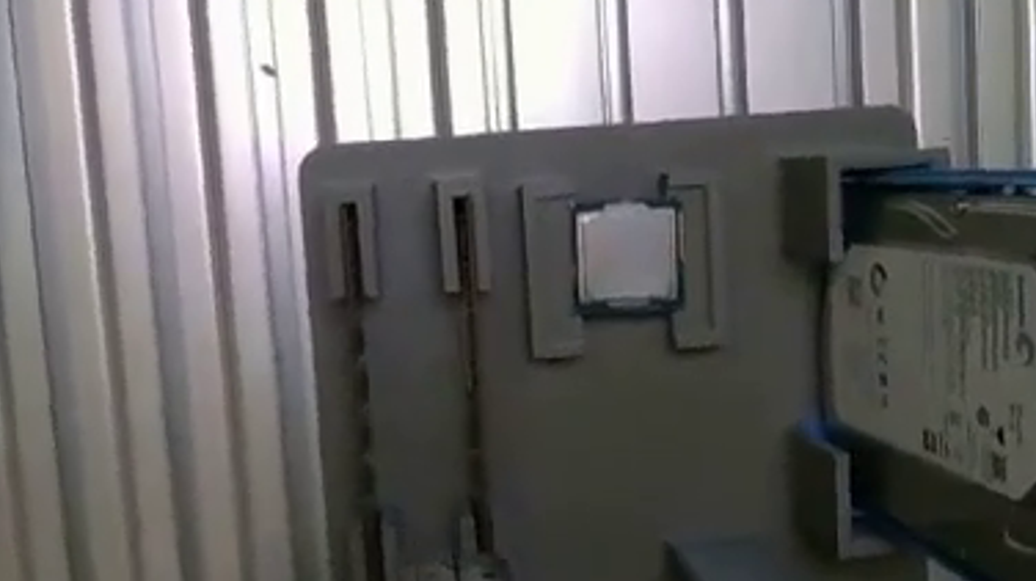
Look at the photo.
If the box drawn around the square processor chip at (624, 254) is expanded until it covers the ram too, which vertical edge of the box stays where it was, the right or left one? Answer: right
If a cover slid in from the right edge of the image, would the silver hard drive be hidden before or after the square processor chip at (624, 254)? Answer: before
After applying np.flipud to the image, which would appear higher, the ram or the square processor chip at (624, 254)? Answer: the ram
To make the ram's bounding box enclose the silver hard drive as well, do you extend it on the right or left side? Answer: right
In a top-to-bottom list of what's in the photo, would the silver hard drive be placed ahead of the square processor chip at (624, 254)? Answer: no
